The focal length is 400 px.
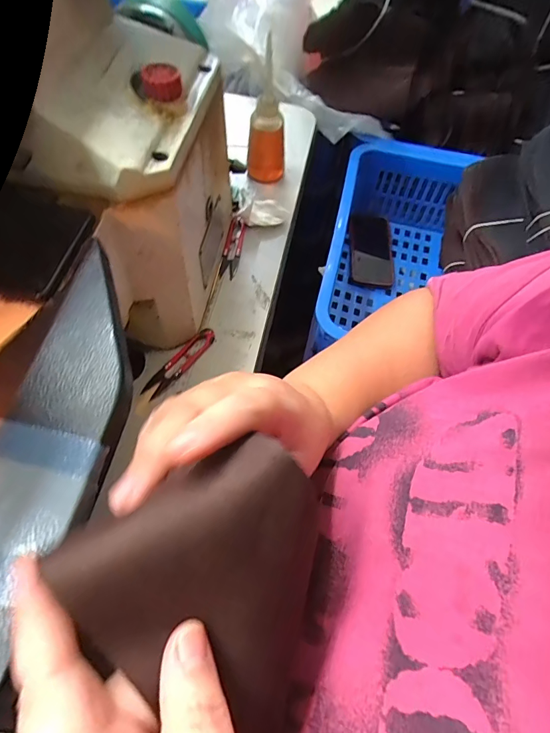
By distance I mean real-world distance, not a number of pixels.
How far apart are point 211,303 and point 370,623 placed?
371 millimetres

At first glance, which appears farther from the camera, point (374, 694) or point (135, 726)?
point (374, 694)

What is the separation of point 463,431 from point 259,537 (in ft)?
0.432

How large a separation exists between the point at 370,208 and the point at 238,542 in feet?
2.595

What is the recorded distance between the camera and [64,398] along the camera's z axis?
21.8 cm

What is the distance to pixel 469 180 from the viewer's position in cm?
65.6

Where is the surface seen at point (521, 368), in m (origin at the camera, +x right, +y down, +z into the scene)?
(0.132, 0.001, 0.213)

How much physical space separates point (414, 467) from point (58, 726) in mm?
182

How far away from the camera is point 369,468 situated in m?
0.237

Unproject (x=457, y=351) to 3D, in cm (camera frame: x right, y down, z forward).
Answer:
(12.8, -1.1, 27.9)

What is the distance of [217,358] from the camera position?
0.448 m

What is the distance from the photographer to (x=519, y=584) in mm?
167

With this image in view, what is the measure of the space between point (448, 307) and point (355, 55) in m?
0.612

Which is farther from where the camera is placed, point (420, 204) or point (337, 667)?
point (420, 204)

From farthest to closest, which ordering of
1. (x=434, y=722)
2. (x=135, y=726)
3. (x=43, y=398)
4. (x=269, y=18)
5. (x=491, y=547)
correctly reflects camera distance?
(x=269, y=18)
(x=43, y=398)
(x=491, y=547)
(x=434, y=722)
(x=135, y=726)

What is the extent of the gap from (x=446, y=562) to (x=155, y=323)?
0.327 metres

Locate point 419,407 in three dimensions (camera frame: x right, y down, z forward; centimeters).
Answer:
(8.9, 2.6, 24.6)

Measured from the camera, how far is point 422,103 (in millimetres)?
713

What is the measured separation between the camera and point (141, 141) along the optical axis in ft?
0.936

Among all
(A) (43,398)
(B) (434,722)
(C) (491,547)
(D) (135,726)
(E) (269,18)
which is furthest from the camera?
(E) (269,18)

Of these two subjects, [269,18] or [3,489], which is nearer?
[3,489]

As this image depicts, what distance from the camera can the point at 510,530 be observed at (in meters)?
0.180

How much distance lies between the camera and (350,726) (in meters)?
0.172
